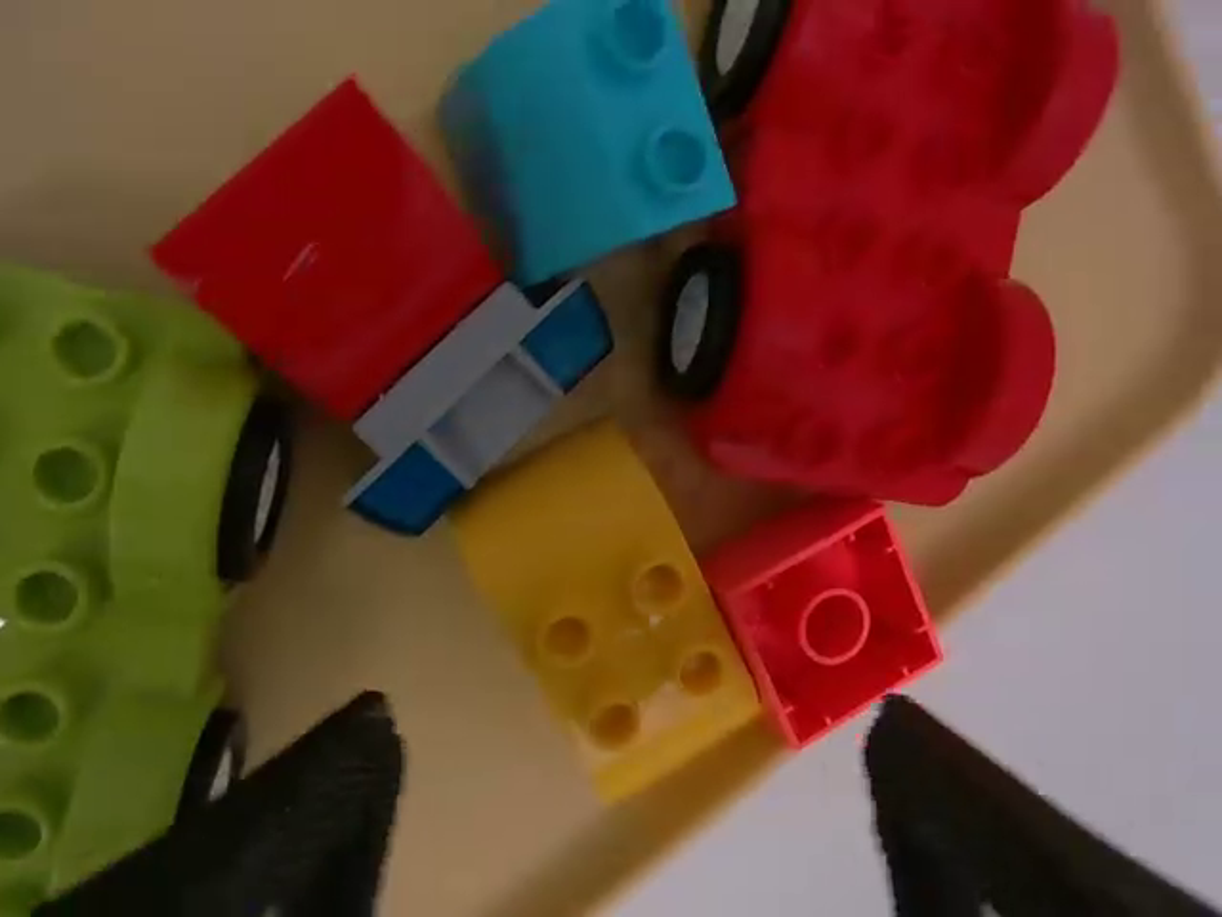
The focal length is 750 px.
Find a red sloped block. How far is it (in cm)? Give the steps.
Position in the image: (816, 593)
Edges: (743, 654), (909, 575)
Span in pixels = √((909 − 743)² + (654 − 575)²) = 184 px
True span ≈ 3.2 cm
Distance = focal length × true span / span in pixels = 750 × 3.2 / 184 = 13.0 cm
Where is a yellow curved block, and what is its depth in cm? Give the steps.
Position in the image: (575, 549)
Edges: (523, 463), (694, 753)
Span in pixels = √((694 − 523)² + (753 − 463)²) = 337 px
True span ≈ 5.7 cm
Distance = focal length × true span / span in pixels = 750 × 5.7 / 337 = 12.7 cm
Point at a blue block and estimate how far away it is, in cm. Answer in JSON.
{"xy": [575, 125], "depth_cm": 9.9}
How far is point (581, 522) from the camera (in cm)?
11.8
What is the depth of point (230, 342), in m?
0.101
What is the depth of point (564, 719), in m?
0.119
